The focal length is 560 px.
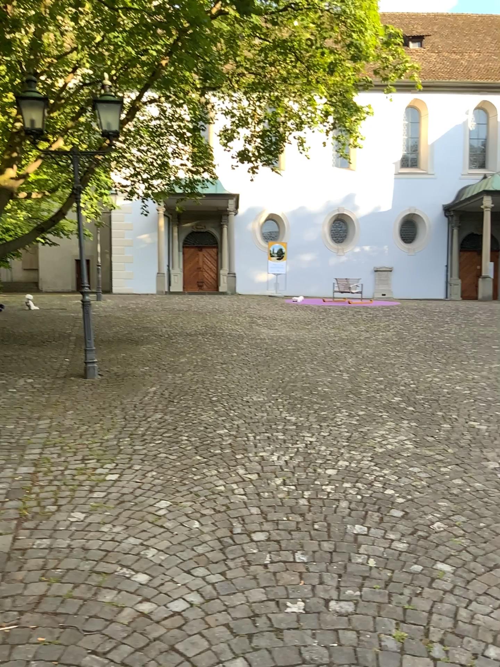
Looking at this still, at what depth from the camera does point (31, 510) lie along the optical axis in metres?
3.14

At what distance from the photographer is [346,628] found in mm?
2080

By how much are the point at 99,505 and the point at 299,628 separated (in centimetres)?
152

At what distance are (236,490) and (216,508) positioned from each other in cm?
28

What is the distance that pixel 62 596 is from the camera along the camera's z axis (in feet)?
7.54

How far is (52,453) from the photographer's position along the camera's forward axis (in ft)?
13.4

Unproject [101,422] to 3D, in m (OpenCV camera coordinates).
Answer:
(-1.30, 0.85, 4.91)

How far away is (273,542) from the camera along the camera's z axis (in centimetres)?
273

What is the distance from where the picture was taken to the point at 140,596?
2.29 m

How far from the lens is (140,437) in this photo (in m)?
4.47

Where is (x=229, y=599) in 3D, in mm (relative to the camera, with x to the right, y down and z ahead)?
(-81, 1112, 2266)

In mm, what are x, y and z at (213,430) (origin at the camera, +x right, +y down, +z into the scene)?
(-296, 866, 4648)

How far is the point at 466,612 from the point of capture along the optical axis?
85.2 inches

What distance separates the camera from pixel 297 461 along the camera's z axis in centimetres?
387
